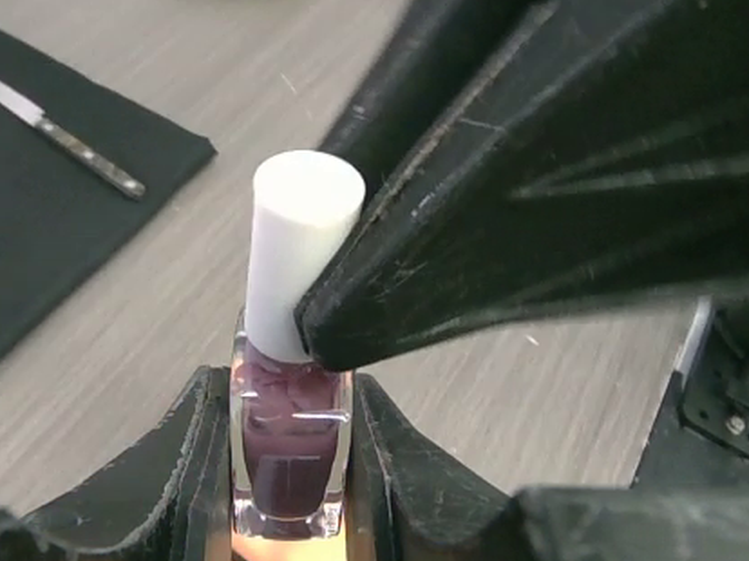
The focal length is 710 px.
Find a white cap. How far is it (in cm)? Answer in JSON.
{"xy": [308, 190], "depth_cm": 10.1}
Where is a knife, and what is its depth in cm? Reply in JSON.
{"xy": [2, 95], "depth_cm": 57.0}
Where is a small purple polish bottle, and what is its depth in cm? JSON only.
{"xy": [288, 404], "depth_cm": 11.4}
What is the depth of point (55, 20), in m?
0.643
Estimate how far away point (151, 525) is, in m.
0.071
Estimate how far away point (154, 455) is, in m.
0.098
